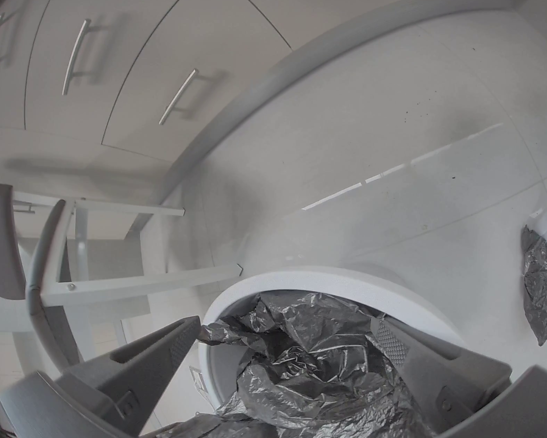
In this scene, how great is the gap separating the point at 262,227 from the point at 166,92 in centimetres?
37.1

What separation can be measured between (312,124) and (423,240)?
32.2 centimetres

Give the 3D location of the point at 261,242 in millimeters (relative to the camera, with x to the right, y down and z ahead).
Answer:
(-29, 55, 427)

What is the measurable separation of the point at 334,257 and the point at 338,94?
354 millimetres

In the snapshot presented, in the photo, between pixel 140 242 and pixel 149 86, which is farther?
pixel 140 242

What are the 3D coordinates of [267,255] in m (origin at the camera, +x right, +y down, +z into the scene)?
(-0.015, 0.085, 0.414)

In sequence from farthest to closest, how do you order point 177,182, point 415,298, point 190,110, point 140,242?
point 140,242
point 177,182
point 190,110
point 415,298

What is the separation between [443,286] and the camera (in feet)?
0.668

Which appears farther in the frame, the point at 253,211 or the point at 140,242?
the point at 140,242

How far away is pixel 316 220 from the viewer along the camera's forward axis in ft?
1.150

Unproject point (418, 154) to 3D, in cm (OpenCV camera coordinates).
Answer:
(24.7, -11.6, 24.6)

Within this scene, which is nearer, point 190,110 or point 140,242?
point 190,110

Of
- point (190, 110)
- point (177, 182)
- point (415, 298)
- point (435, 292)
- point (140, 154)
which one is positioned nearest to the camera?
point (415, 298)

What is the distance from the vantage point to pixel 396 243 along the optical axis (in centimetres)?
26.0

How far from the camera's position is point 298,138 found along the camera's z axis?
0.392 m

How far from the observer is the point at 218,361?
147mm

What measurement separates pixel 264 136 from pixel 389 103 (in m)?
0.306

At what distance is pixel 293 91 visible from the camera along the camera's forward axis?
0.413 metres

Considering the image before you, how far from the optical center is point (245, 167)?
1.581ft

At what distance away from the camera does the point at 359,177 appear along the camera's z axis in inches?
12.09

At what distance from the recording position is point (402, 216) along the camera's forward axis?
0.846 ft

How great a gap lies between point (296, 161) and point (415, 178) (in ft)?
0.789

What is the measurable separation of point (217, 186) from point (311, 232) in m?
0.343
